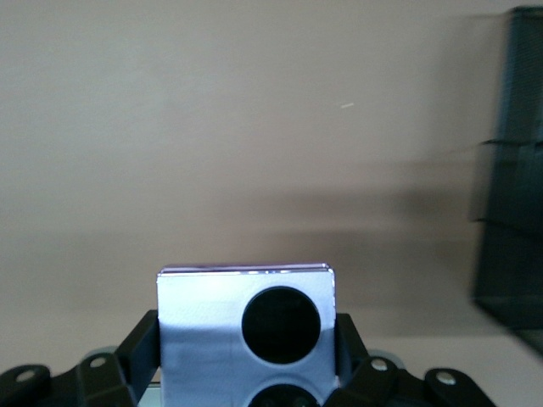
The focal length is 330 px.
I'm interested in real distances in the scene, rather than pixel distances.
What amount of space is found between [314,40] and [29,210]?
36.3 cm

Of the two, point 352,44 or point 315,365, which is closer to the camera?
point 315,365

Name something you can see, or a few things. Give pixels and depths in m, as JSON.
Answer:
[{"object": "lavender phone", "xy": [212, 326], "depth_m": 0.139}]

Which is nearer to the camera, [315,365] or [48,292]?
[315,365]

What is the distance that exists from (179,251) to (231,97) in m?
0.182

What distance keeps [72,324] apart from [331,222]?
33.1 cm

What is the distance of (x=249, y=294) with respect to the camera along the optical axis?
0.461ft

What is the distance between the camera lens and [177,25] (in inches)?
13.09

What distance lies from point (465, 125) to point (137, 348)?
38.1 cm

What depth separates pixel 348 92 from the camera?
0.349 m

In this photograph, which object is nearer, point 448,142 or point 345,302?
point 448,142

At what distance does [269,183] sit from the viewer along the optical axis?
36.5cm

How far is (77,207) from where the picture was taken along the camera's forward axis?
36.4 centimetres

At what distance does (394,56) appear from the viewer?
1.128 feet

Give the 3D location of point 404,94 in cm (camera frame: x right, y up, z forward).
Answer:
(14.1, 11.9, 35.1)

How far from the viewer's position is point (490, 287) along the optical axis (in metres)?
0.378

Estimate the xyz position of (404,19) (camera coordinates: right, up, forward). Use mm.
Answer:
(135, 192, 337)

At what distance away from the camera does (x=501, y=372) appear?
41.7 cm
